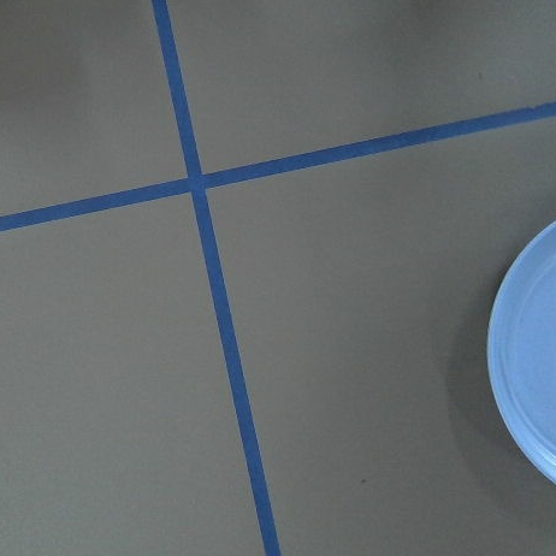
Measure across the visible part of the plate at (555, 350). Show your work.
Physical size ~ 15.3 cm
Edge pixels: (543, 229), (543, 474)
Size in pixels = 474 - 229 = 245 px
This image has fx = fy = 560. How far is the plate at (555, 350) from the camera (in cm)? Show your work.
Distance from the camera = focal length * physical size / size in pixels = 560 * 15.3 / 245 = 35.0 cm
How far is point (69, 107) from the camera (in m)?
0.385
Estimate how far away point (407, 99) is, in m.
0.381
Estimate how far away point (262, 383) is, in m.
0.374
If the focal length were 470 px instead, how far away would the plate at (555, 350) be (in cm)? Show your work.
Distance from the camera = focal length * physical size / size in pixels = 470 * 15.3 / 245 = 29.4 cm
